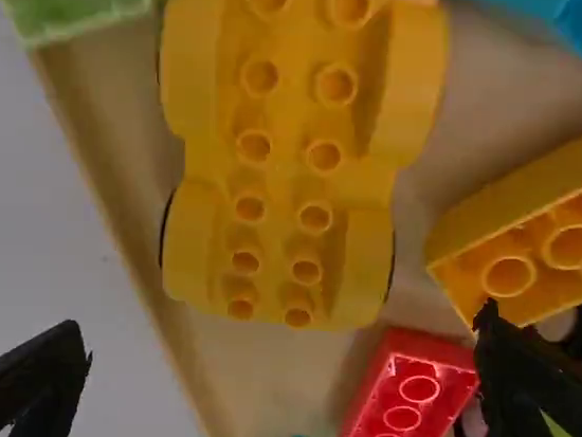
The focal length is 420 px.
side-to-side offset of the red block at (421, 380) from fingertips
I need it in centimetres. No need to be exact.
5 centimetres to the right
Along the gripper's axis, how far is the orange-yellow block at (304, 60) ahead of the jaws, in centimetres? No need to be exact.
2 centimetres
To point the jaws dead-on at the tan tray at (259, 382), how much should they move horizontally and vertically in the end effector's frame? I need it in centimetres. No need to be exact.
1 centimetre to the left, then 7 centimetres down
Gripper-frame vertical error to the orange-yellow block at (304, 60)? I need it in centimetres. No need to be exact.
6 centimetres up
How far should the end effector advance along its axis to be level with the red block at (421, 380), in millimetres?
25 millimetres
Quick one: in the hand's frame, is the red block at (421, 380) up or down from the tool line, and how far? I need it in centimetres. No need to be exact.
4 centimetres down
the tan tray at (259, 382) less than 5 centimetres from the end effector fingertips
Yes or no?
No
